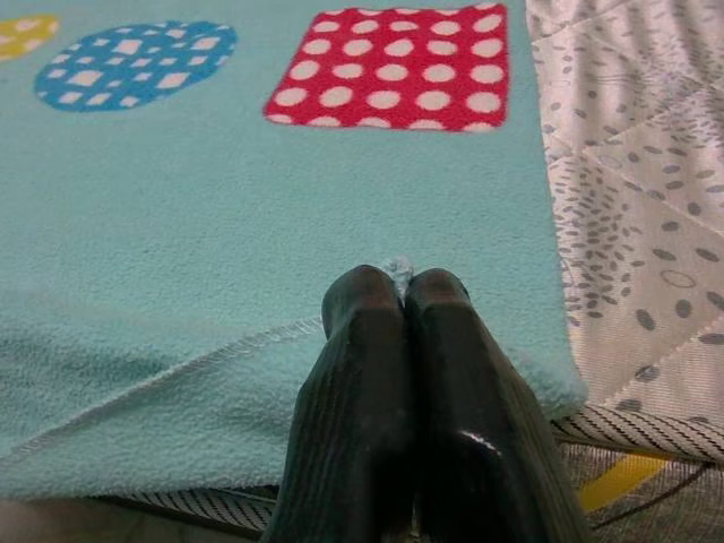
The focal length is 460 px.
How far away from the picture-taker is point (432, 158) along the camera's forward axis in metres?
0.221

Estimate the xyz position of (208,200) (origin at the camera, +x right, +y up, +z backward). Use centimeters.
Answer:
(-6.9, 3.0, -21.0)

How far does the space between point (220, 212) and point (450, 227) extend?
10.0 cm

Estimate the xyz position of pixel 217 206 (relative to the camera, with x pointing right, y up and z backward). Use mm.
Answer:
(-64, 27, -206)

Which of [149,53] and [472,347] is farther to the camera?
[149,53]

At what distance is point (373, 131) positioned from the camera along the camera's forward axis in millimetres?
240

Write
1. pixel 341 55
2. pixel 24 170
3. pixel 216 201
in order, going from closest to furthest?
1. pixel 216 201
2. pixel 24 170
3. pixel 341 55

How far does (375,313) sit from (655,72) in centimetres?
27.8

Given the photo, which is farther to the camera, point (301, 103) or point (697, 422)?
point (301, 103)

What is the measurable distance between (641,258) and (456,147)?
0.096m

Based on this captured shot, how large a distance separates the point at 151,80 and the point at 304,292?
21.4 centimetres

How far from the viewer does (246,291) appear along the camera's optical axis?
168 millimetres

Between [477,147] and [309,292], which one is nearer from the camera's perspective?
[309,292]

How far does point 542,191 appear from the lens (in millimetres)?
203

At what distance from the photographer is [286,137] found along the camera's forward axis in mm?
242

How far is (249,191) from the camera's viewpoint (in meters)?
0.212

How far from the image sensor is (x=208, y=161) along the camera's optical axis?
0.761 feet

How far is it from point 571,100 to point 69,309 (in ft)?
0.849

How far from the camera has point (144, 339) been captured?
6.51 inches

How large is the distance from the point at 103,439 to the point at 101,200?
122 mm

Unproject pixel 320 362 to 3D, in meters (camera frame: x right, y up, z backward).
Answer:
(-0.006, -0.014, -0.070)

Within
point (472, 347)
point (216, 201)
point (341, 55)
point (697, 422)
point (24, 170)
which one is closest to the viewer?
point (472, 347)

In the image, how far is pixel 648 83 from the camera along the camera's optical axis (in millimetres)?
257
